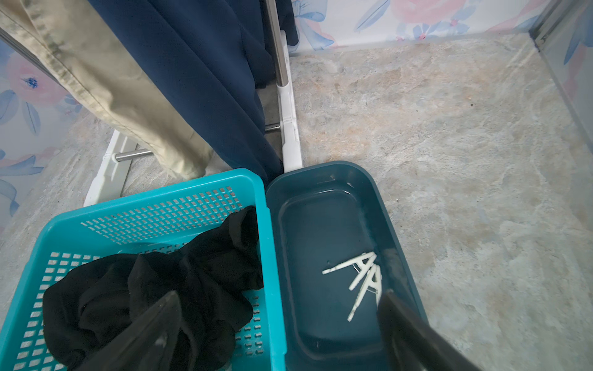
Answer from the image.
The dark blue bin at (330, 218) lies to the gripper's right.
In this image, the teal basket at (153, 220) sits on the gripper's left.
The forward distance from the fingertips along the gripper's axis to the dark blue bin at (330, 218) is 221 mm.
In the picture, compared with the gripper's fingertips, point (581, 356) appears lower.
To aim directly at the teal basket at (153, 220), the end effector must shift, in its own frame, down.
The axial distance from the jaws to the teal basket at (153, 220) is 218 mm.
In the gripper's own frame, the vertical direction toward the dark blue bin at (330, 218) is down.
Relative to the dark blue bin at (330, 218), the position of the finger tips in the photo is lower.
